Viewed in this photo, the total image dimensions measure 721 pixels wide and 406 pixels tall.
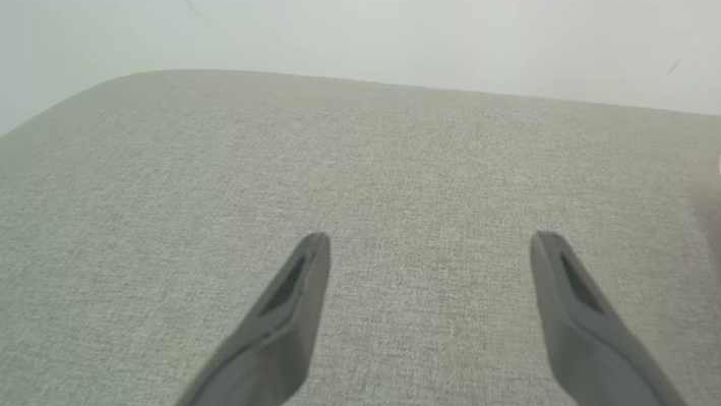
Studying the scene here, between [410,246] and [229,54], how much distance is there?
0.495 m

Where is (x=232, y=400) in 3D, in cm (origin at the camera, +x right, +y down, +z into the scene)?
(-1.8, 2.8, 7.0)

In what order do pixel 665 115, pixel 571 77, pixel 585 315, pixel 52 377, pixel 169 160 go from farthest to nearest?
1. pixel 571 77
2. pixel 665 115
3. pixel 169 160
4. pixel 52 377
5. pixel 585 315

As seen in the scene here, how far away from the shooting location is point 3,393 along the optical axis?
0.199 m

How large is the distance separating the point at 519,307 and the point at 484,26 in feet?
1.502

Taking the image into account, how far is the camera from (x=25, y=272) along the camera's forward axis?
9.98 inches

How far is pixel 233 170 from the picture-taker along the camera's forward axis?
319 mm

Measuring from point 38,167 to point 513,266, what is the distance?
0.306m

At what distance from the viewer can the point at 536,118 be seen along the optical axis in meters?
0.386

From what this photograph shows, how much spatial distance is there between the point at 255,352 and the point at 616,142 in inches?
13.64

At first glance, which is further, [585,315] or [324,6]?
[324,6]

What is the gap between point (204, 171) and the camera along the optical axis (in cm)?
31.9

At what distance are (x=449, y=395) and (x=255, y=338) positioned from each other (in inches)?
5.11

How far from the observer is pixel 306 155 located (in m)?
0.332

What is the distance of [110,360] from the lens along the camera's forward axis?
208 mm

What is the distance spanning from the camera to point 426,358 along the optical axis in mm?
199

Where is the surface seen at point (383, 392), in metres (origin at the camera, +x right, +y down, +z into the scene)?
(0.009, 0.074, 0.189)

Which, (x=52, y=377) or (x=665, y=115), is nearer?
(x=52, y=377)

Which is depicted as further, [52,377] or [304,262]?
[52,377]

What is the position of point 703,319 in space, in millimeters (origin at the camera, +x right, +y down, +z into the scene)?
(158, 53, 206)

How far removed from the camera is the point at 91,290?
0.787ft

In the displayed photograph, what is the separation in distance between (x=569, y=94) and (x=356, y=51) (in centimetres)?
27.2

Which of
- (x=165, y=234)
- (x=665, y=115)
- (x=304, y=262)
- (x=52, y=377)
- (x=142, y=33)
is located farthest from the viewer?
(x=142, y=33)
